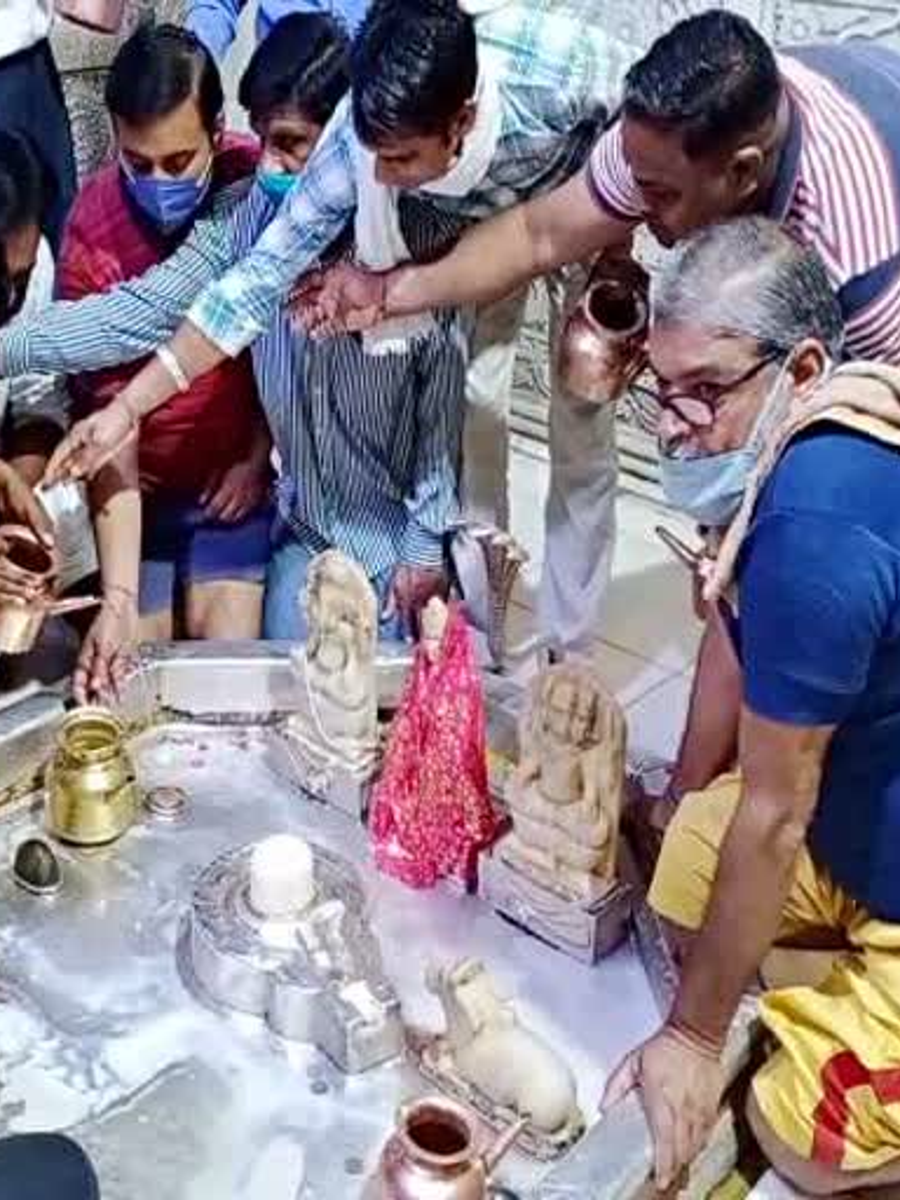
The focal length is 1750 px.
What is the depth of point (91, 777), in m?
1.93
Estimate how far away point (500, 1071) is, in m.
1.59
